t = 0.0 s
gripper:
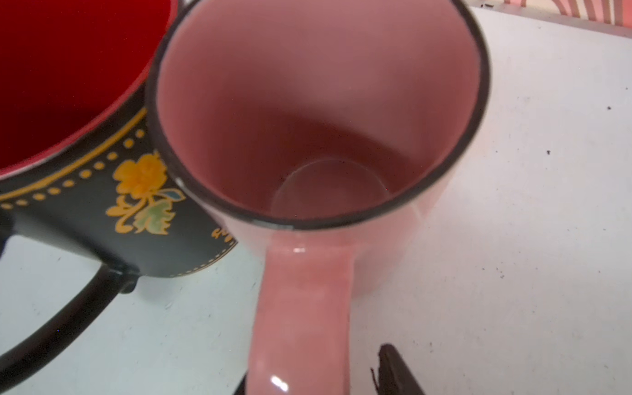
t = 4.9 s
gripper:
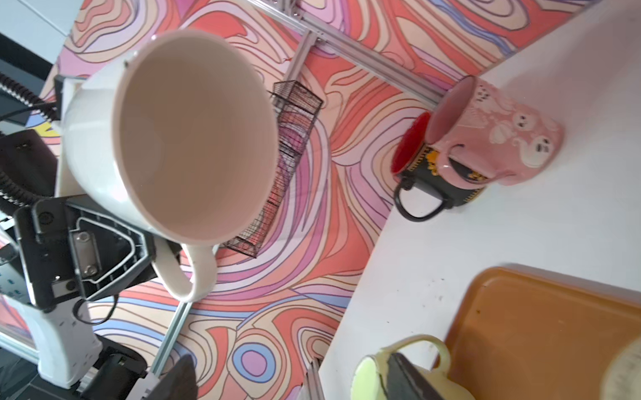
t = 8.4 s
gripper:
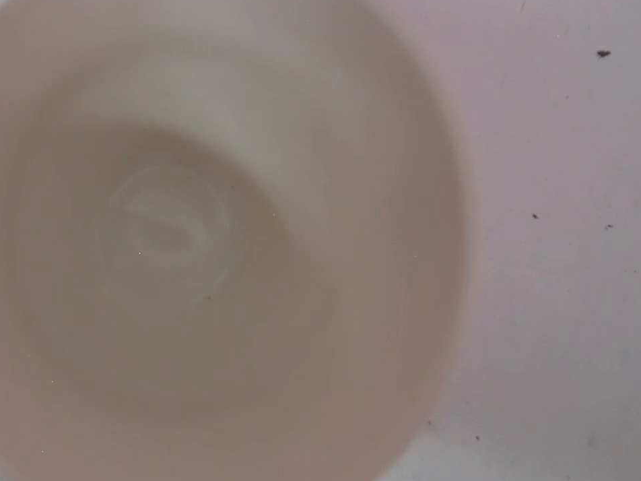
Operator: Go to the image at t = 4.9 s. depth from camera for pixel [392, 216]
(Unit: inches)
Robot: It's roughly 27.9 inches from the lens.
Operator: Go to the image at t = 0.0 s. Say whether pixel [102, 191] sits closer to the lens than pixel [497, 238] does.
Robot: Yes
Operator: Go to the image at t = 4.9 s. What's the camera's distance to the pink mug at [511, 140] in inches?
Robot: I'd say 13.7 inches.
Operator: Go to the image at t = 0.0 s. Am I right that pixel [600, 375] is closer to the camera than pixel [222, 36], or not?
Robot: No
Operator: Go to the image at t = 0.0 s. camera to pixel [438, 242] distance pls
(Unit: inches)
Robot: Close to 6.8 inches.
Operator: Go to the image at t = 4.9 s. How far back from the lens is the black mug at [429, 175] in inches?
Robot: Approximately 17.8 inches.
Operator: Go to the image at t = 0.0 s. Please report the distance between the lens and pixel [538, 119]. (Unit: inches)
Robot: I'd say 7.8 inches.
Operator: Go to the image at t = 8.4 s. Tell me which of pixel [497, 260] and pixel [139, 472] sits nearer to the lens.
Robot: It looks like pixel [139, 472] is nearer.
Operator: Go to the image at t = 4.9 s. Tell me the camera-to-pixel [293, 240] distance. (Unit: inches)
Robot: I'd say 29.7 inches.
